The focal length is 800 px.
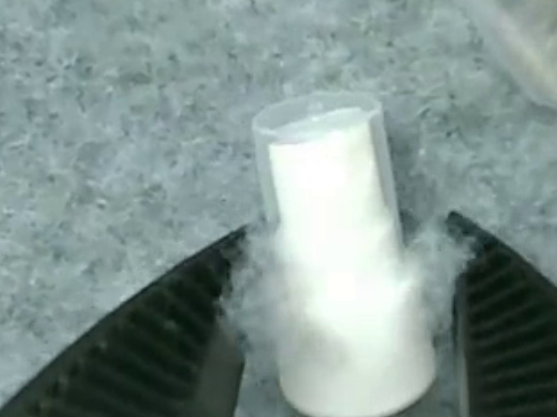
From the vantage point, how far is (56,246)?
0.133 metres

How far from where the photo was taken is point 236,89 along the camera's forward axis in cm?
11.8

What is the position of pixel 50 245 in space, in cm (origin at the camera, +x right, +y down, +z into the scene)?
(-3.7, 0.6, 13.3)

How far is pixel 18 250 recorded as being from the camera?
134 millimetres

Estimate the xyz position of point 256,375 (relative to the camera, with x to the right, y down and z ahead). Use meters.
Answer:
(-0.004, 0.028, 0.137)

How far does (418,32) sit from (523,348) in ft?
0.146

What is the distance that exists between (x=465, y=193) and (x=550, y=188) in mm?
12

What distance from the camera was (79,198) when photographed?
12.9 centimetres

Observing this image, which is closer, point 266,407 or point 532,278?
point 532,278

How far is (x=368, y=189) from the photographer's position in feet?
0.341

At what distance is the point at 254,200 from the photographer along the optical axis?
0.125 m

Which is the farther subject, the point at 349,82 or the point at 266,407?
the point at 266,407

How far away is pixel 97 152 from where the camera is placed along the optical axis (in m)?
0.125

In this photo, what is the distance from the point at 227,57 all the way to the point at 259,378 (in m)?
0.055

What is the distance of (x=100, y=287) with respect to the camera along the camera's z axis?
13.5 cm

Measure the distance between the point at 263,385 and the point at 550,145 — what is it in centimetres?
6.1

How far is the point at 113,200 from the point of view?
0.128 metres

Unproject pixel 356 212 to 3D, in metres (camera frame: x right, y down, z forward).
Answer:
(0.010, 0.001, 0.104)

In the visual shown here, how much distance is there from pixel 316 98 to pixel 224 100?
0.014m
